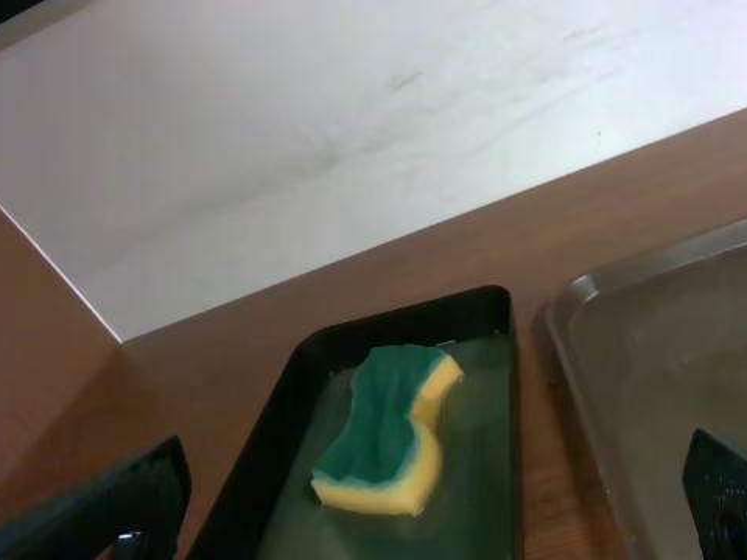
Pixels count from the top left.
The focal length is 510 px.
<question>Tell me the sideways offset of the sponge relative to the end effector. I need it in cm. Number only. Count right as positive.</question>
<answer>-3.7</answer>
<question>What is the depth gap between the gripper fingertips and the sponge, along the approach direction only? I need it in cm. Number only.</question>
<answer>15.0</answer>
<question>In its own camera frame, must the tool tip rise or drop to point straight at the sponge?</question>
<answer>down</answer>
